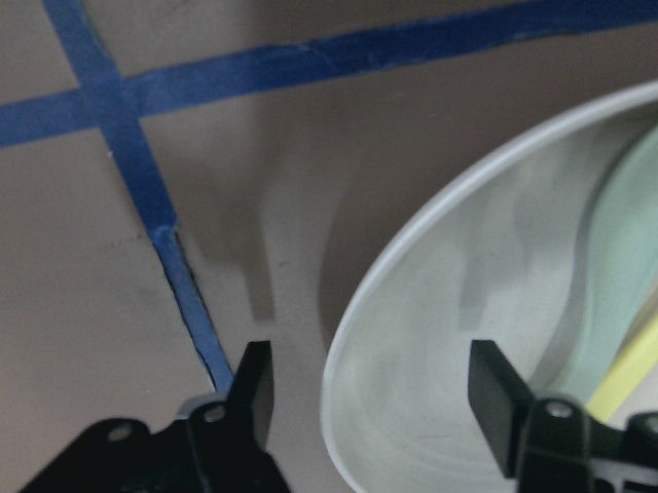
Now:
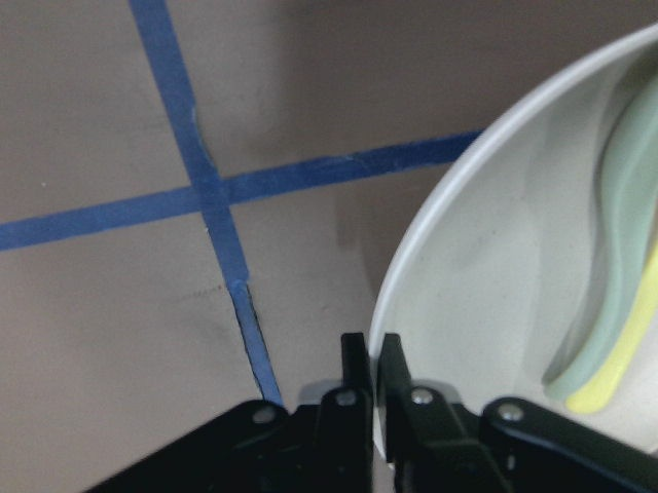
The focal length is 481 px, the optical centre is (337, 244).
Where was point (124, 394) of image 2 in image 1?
[33, 376]
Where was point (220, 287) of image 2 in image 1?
[139, 235]
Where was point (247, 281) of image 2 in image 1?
[175, 228]
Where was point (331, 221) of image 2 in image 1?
[284, 143]
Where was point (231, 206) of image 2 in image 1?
[142, 120]
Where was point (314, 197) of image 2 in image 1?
[257, 108]
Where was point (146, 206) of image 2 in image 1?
[20, 120]
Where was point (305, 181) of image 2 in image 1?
[244, 83]
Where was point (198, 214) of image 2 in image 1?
[97, 130]
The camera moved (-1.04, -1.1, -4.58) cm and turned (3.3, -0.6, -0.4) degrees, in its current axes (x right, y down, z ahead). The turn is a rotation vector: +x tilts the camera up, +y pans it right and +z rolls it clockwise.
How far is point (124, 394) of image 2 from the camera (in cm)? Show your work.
Match in image 1: (33, 376)
Lens distortion: small
Without the rotation = (33, 376) rotated by (-3.3, 0.6, 0.4) degrees = (34, 403)
Parallax in x = 34 − 124 = -90 px
Pixels from centre = 34 − 337 = -303 px
Depth = (focal length × move right − pixels from centre × move ahead) ÷ parallax = (481 × (-1.04) − (-303) × (-4.58)) ÷ (-90) = (-500.24 − 1387.74) ÷ (-90) = -1887.98 ÷ (-90) = 21.0 cm
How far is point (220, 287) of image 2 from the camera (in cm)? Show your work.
Match in image 1: (139, 235)
Lens distortion: small
Without the rotation = (139, 235) rotated by (-3.3, 0.6, 0.4) degrees = (145, 261)
Parallax in x = 145 − 220 = -75 px
Pixels from centre = 145 − 337 = -192 px
Depth = (focal length × move right − pixels from centre × move ahead) ÷ parallax = (481 × (-1.04) − (-192) × (-4.58)) ÷ (-75) = (-500.24 − 879.36) ÷ (-75) = -1379.6 ÷ (-75) = 18.4 cm
